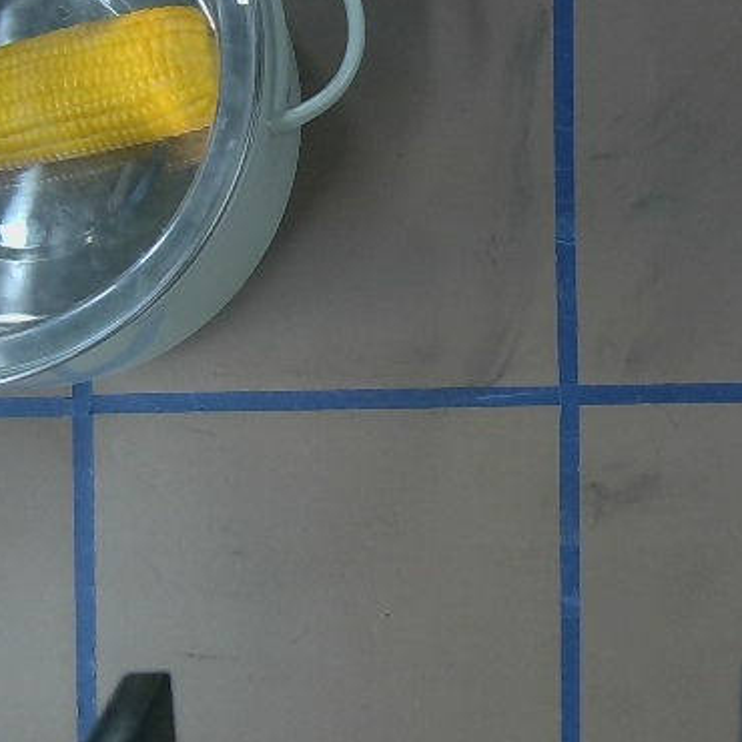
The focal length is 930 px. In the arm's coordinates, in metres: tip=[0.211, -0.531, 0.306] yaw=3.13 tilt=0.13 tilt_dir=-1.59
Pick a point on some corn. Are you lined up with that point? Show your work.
Corn: pixel (129, 81)
Spot straight below the gripper: (408, 481)
Error right in the picture ≈ -0.110 m
Error up in the picture ≈ 0.172 m
Picture right, in the arm's axes = (cos(yaw), sin(yaw)) = (cos(3.13), sin(3.13)) = (-1.000, 0.012)
Picture up, in the arm's axes = (-sin(yaw), cos(yaw)) = (-0.012, -1.000)
Move = error right × picture right + error up × picture up = -0.110 × (-1.000, 0.012) + 0.172 × (-0.012, -1.000) = (0.108, -0.173) m
Target = tip + move = (0.211, -0.531) + (0.108, -0.173) = (0.319, -0.704) m
Length of the move = √(0.108² + (-0.173)²) = 0.204 m
Lined up (within 0.02 m)? 0.204 ≥ 0.02, so no
